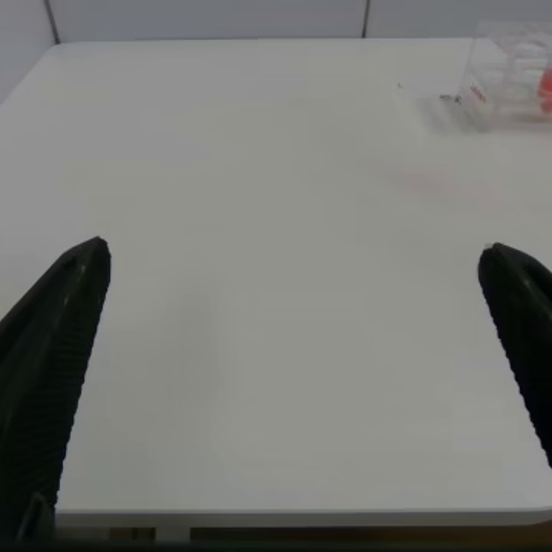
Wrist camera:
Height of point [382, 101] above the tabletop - 0.0 cm
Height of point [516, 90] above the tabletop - 2.4 cm
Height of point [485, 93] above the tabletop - 1.9 cm
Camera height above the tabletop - 22.4 cm
